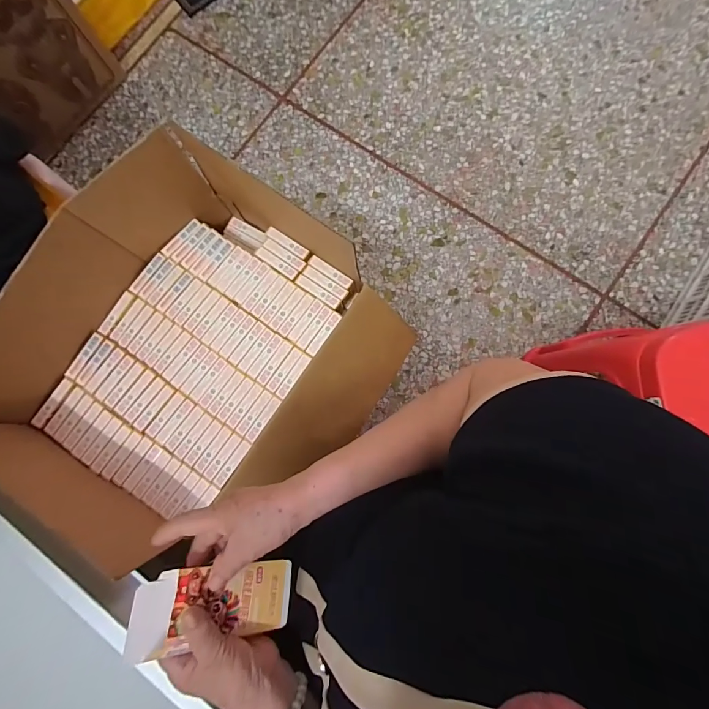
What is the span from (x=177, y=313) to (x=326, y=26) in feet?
4.161

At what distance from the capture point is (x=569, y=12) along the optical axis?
4.110 feet

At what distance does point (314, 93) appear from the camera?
128.1 cm

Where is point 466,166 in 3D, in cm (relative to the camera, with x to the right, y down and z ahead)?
(36.1, -60.9, 121.5)

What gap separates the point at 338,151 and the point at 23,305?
3.348 ft

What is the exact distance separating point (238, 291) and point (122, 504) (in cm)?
40.4

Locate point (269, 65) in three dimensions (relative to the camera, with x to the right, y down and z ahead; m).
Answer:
(-0.296, -1.009, 1.310)

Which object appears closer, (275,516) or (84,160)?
(275,516)

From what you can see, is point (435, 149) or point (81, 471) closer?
point (81, 471)

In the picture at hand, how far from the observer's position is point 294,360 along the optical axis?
2.195 feet

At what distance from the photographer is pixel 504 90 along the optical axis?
4.050 feet

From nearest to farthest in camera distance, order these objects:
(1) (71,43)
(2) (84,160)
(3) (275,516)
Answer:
(3) (275,516), (1) (71,43), (2) (84,160)

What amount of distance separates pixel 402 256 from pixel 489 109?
570 millimetres

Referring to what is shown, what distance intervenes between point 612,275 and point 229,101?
1.380 metres

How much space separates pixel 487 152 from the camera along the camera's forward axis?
1.215m

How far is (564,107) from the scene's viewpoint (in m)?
1.220

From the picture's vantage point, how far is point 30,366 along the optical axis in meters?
0.607

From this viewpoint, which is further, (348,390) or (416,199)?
(416,199)

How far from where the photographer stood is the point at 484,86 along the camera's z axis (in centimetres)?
124.4

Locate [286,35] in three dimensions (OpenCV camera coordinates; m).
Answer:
(-0.240, -1.120, 1.320)

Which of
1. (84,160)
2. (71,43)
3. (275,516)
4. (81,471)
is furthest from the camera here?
(84,160)

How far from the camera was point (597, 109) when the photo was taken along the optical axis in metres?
1.211

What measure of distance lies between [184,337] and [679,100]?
1.638 m
